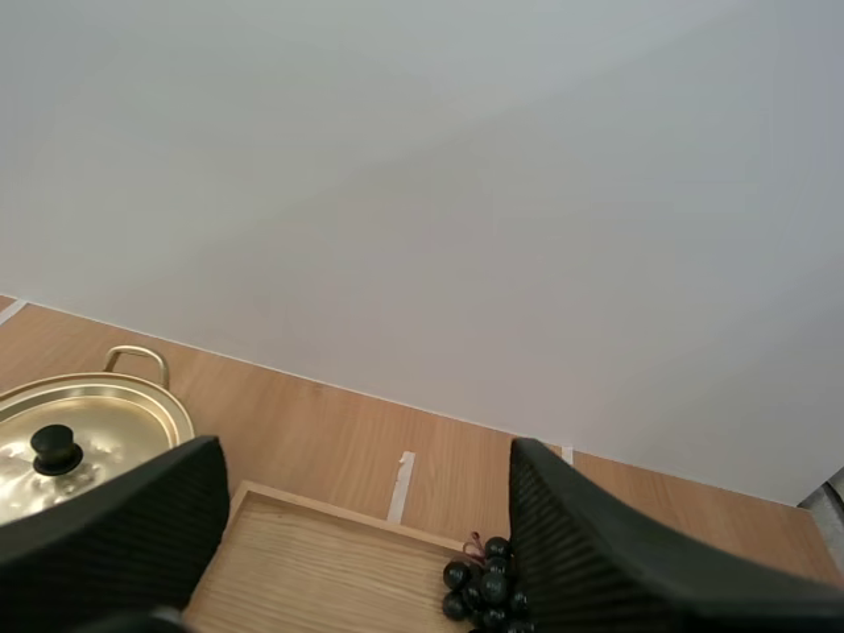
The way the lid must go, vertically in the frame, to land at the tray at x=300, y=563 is down.
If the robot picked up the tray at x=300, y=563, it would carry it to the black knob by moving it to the left in the frame.
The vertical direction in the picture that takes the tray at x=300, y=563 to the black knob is up.
